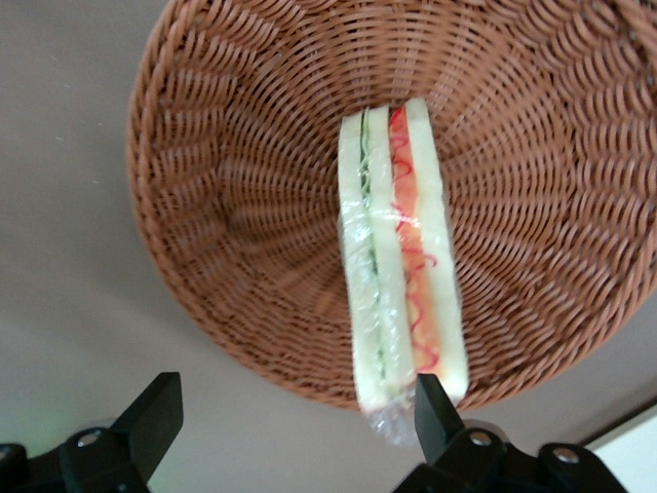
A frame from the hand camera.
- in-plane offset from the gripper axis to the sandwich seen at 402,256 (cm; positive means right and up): 4.5, 4.6
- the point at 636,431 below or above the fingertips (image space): below
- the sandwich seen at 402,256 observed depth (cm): 18.4
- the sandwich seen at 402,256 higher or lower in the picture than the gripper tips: higher
